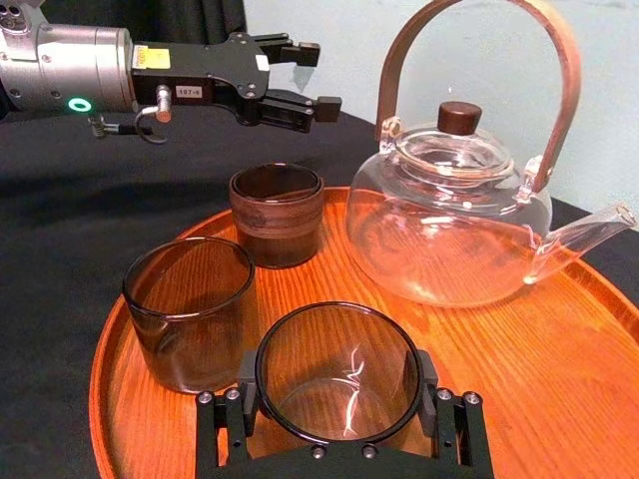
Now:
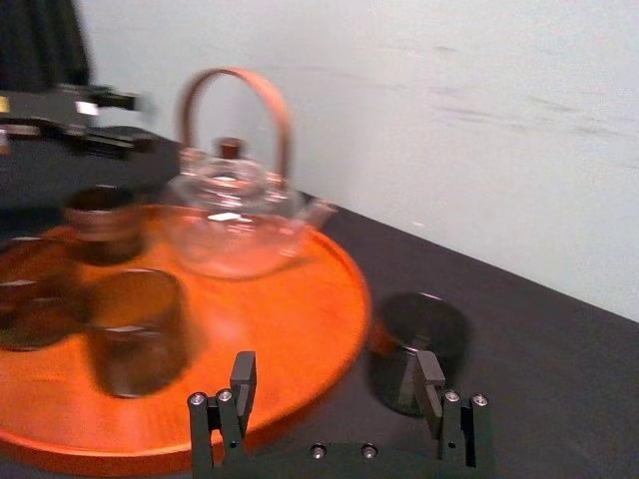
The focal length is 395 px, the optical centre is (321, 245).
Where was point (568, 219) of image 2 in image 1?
out of view
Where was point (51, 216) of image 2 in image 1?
[210, 193]
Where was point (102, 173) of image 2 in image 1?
[258, 143]
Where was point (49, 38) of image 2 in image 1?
out of view
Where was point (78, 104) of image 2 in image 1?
[251, 58]
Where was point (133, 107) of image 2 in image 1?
[311, 62]
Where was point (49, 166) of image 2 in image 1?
[206, 134]
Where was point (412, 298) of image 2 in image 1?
out of view
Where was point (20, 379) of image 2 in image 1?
[180, 439]
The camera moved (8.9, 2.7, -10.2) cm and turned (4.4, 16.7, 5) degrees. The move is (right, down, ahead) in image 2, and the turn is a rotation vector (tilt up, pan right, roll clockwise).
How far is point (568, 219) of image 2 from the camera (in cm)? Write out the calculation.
Match in image 1: out of view, so can't triangulate
Estimated depth ≈ 40.6 cm
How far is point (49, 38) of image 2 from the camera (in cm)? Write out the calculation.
Match in image 1: out of view, so can't triangulate
Estimated depth ≈ 85.2 cm
